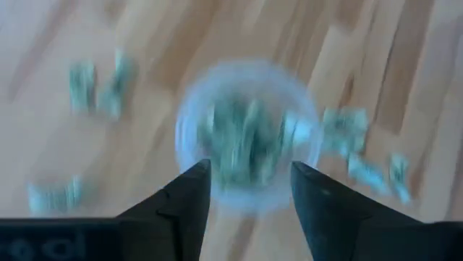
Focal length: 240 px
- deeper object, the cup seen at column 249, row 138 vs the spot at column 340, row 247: cup seen at column 249, row 138
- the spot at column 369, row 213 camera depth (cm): 6.2
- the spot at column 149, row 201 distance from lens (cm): 6.8
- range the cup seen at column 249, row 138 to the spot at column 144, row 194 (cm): 12.3
